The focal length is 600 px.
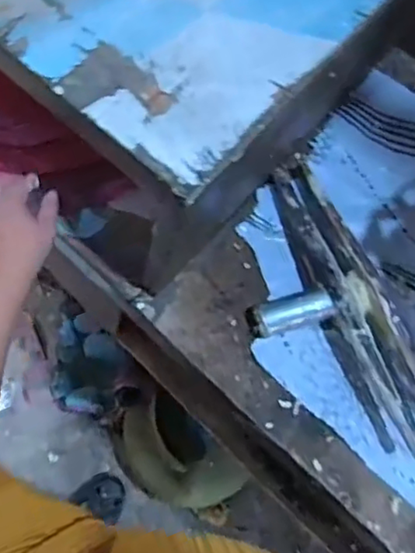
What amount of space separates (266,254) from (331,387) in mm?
150

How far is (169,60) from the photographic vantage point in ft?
1.649

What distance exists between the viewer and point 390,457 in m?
0.664

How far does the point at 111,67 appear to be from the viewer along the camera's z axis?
491 millimetres

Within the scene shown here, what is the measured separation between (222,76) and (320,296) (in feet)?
0.878

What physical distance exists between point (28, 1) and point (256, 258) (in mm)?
378

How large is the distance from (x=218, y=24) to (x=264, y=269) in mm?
290

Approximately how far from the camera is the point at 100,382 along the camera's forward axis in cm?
129.2

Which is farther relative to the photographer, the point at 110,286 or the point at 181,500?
the point at 181,500

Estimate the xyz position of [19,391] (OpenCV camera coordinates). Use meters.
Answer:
(-0.411, 0.242, 1.349)

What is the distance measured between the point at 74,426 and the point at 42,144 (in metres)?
0.783

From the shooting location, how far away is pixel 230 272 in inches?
27.79

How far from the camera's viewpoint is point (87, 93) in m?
0.477

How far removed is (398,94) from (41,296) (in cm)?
89.1

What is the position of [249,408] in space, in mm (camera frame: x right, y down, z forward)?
(37, 124, 658)

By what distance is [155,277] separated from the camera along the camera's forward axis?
0.678m

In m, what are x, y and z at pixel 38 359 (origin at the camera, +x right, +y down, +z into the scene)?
(-0.378, 0.179, 1.369)

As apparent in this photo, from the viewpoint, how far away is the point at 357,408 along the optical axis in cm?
67.9

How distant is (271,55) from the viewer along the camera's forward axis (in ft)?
1.723
